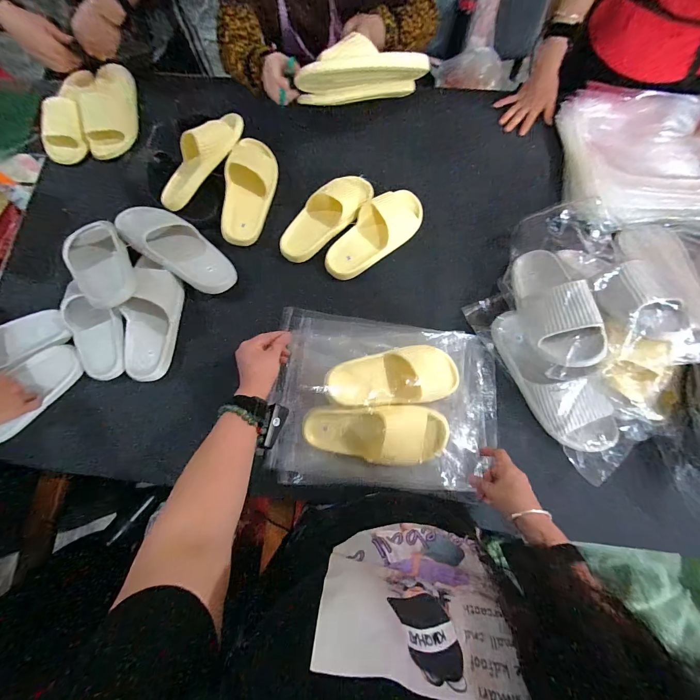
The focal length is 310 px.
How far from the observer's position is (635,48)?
26.54 inches

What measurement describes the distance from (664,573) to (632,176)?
83.7 centimetres

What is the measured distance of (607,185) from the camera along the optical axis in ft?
2.091

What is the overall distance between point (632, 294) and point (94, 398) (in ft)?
3.231

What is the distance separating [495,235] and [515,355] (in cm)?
27.2

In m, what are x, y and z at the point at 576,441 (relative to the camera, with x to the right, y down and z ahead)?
(0.393, 0.159, 0.545)

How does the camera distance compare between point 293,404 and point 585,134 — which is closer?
point 293,404

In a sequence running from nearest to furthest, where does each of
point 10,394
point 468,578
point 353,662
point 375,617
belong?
1. point 353,662
2. point 375,617
3. point 468,578
4. point 10,394

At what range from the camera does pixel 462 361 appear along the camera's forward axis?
24.05 inches

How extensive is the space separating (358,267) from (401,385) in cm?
29.0

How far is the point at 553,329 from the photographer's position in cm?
53.1

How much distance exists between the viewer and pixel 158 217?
0.657 metres

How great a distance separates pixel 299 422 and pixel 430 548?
1.154 feet

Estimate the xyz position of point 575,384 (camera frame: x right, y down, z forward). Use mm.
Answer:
(378, 58, 526)

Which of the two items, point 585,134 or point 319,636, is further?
point 585,134

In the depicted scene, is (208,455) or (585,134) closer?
(208,455)

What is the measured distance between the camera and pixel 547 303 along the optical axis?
1.762 feet

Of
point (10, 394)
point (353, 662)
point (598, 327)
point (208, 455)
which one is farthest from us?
point (10, 394)

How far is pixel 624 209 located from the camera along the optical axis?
621mm

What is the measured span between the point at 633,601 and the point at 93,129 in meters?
1.627

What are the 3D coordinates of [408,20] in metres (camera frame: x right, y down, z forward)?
(0.134, -0.753, 0.717)

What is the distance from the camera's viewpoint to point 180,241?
0.663 meters

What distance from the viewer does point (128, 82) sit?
2.606 ft
